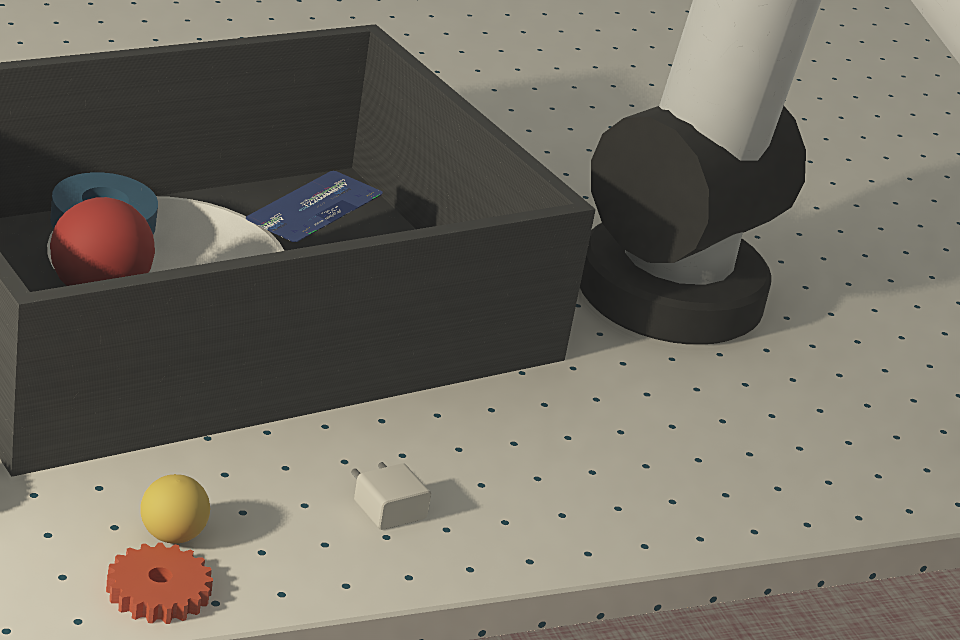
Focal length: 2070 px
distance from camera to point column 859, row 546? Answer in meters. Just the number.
1.29
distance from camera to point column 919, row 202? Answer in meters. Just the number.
1.73
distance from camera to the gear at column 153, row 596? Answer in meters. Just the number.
1.13
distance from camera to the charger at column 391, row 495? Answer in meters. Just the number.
1.23
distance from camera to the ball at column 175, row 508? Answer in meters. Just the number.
1.17
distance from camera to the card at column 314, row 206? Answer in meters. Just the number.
1.46
